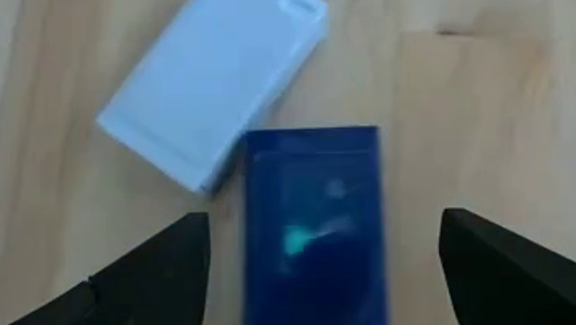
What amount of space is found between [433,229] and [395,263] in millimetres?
14

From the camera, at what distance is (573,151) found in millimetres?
145

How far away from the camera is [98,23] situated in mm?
165

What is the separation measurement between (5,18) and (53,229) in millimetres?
71

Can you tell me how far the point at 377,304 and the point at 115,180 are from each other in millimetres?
81

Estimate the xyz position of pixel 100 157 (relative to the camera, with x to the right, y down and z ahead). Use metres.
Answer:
(-0.054, -0.001, 0.155)

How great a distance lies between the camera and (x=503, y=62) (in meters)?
0.153

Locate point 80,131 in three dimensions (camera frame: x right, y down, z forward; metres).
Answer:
(-0.061, -0.009, 0.157)

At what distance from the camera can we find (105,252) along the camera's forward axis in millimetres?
148

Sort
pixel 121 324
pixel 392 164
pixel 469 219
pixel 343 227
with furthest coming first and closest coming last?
1. pixel 392 164
2. pixel 343 227
3. pixel 469 219
4. pixel 121 324

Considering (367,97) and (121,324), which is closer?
(121,324)

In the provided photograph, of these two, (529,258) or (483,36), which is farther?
(483,36)

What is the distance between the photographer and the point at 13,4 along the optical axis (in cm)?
16.9

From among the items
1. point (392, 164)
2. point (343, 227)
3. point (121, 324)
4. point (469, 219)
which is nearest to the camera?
point (121, 324)

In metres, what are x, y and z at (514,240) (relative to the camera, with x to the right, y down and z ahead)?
(0.038, 0.013, 0.089)

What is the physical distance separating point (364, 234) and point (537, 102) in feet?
0.217

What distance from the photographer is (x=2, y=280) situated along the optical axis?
14.8cm

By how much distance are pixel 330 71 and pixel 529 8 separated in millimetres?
62

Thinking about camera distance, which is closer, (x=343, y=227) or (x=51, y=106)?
(x=343, y=227)

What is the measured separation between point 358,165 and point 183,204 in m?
0.051

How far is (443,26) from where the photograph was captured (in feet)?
0.514

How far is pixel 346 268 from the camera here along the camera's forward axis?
126 millimetres

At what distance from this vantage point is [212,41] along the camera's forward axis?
14.4 cm
